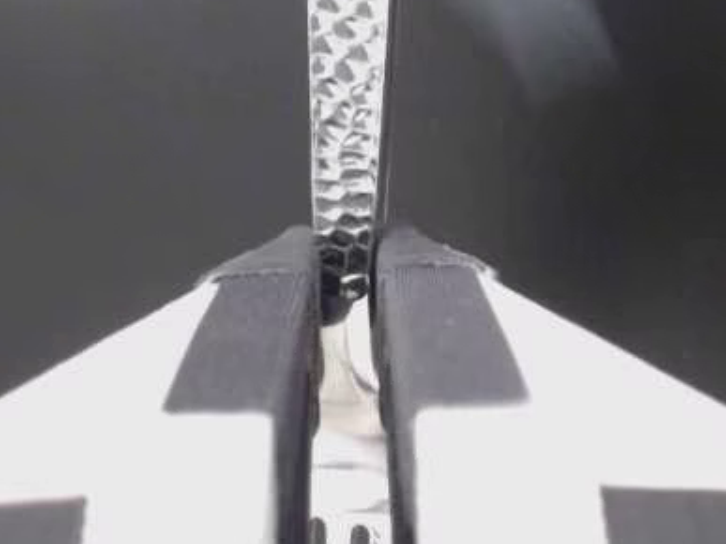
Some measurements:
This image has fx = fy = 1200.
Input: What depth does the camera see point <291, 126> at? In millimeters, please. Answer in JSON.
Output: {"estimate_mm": 250}
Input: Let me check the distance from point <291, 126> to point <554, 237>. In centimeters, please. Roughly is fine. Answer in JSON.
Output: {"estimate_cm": 6}
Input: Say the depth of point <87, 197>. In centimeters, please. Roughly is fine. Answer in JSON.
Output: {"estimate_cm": 27}
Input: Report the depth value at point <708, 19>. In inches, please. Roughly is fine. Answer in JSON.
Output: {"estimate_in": 8}
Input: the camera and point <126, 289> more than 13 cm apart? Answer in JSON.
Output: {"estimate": true}
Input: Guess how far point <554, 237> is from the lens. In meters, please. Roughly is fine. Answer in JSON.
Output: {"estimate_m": 0.24}
